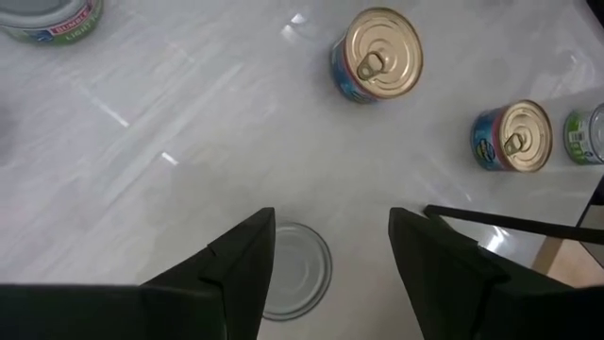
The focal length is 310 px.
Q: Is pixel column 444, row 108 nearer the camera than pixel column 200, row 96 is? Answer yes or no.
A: no
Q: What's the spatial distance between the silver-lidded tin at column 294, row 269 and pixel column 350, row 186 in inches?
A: approx. 4.2 inches
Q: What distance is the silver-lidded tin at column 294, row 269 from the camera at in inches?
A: approx. 10.6 inches
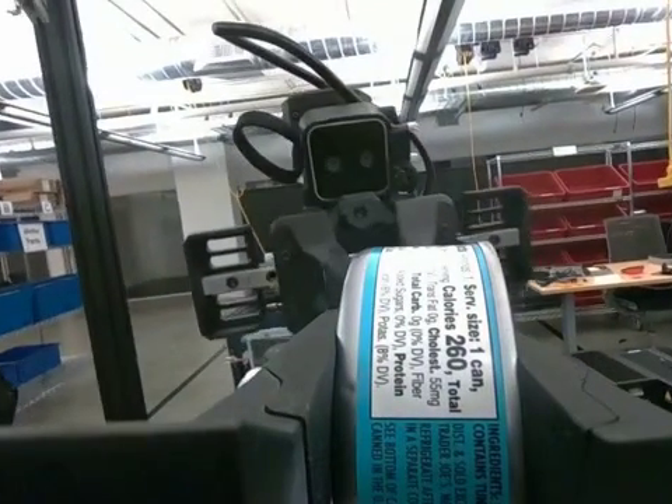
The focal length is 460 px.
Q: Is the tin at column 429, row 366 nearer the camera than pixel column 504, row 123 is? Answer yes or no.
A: yes
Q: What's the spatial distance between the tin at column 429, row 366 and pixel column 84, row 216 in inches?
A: approx. 21.2 inches
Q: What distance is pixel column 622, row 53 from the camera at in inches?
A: approx. 173.2 inches
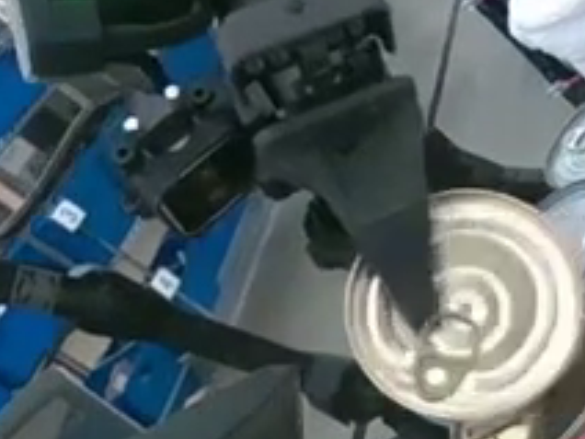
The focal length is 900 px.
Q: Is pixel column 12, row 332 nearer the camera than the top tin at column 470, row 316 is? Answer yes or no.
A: no
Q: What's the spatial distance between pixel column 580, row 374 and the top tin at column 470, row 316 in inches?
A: approx. 1.9 inches
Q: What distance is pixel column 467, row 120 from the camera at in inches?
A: approx. 149.3 inches
